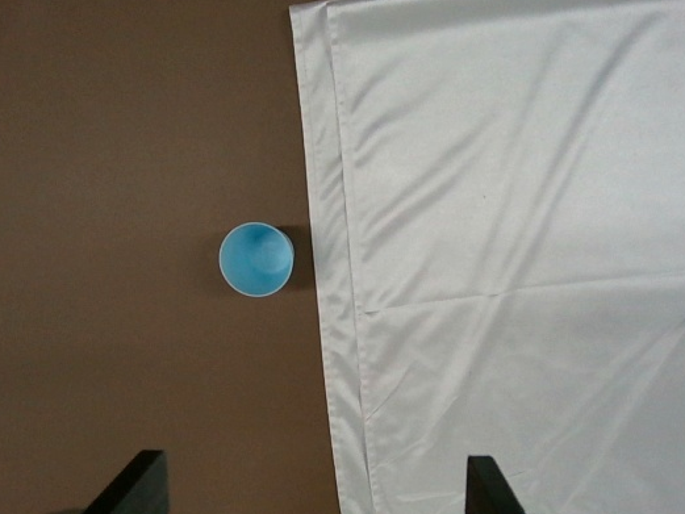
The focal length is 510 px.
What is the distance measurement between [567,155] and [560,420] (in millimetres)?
319

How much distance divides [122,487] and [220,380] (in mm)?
520

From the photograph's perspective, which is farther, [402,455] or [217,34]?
[402,455]

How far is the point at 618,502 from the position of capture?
0.622 metres

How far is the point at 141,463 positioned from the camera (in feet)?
0.454

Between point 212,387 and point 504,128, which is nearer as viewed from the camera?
point 504,128

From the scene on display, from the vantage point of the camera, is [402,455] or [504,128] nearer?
[504,128]

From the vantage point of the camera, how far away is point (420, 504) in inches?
24.84

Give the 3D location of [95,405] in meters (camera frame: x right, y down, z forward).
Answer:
(-0.313, 0.188, 0.636)

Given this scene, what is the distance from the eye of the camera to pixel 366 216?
1.959ft

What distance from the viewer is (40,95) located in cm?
59.8

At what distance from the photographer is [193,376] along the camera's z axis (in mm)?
627

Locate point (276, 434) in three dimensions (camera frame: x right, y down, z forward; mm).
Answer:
(-83, 224, 631)

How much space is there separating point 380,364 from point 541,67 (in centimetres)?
38.6

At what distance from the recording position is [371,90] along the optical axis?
1.910 ft

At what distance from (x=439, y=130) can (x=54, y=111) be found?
0.444 metres

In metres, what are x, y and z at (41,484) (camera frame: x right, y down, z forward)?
(-0.394, 0.297, 0.650)

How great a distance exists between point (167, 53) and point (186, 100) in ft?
0.180

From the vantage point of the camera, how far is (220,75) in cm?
58.8

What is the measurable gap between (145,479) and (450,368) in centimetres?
51.9

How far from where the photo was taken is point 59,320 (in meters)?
0.625
